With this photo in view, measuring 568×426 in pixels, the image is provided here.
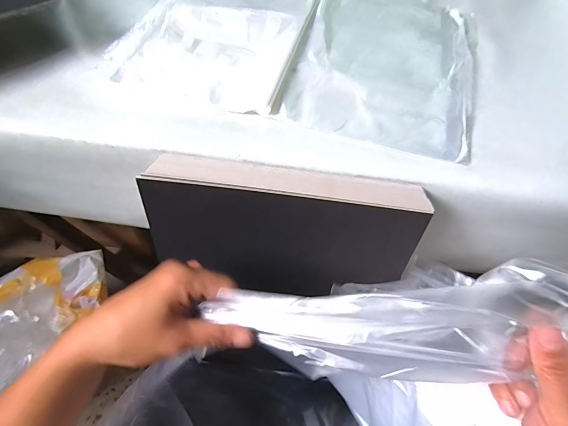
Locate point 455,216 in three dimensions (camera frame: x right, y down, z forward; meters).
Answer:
(0.177, 0.003, 0.340)

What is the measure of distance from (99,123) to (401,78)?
338 mm

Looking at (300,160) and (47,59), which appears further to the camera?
(47,59)

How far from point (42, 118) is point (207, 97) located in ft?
0.559

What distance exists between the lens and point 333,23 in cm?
44.0

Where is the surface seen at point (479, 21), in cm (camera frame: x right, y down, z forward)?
(29.1, -28.6, 48.1)

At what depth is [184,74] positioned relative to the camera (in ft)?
1.205

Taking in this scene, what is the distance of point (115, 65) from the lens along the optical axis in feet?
1.192

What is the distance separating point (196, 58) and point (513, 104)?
37.6cm

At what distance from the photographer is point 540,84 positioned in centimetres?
40.5

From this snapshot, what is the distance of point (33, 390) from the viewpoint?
0.768 feet

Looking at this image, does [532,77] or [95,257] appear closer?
[532,77]

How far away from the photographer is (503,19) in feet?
1.619

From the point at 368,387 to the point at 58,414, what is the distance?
26.7 centimetres

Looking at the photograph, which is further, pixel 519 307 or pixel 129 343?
pixel 129 343

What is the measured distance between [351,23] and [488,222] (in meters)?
0.315

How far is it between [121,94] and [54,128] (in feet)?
0.245

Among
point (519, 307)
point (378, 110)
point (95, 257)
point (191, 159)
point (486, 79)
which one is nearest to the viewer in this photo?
point (519, 307)

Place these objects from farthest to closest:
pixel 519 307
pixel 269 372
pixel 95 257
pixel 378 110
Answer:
1. pixel 95 257
2. pixel 269 372
3. pixel 378 110
4. pixel 519 307

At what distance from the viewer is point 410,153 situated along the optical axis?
318 millimetres

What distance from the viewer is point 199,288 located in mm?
246

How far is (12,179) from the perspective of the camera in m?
0.386

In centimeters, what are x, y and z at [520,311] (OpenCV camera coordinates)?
(14.7, 6.1, 20.7)
